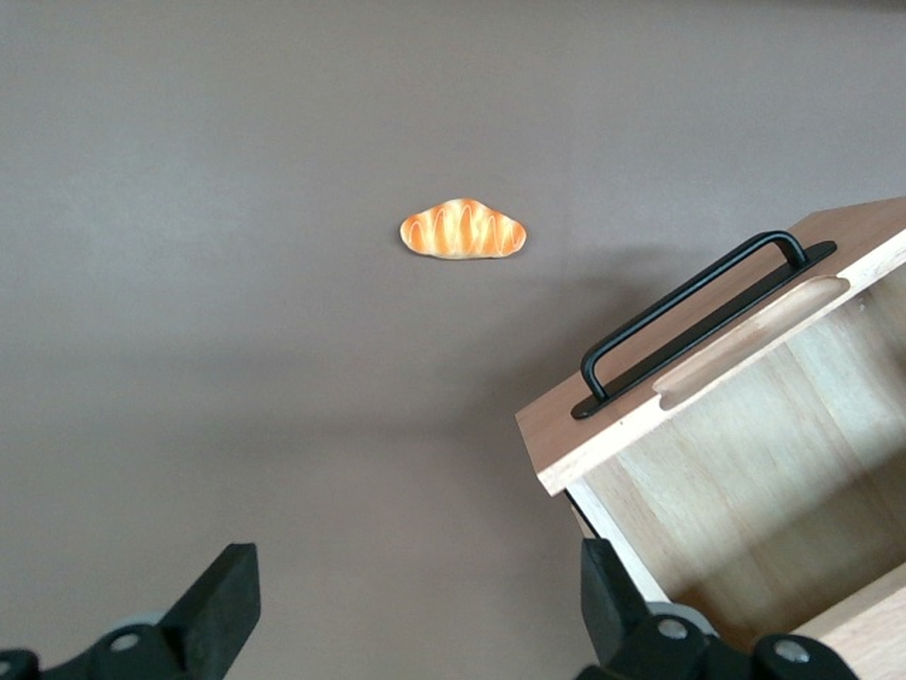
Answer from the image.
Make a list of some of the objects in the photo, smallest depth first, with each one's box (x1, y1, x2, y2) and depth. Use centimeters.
- wooden drawer: [517, 198, 906, 677]; 43.2 cm
- orange bread: [401, 198, 527, 259]; 59.3 cm

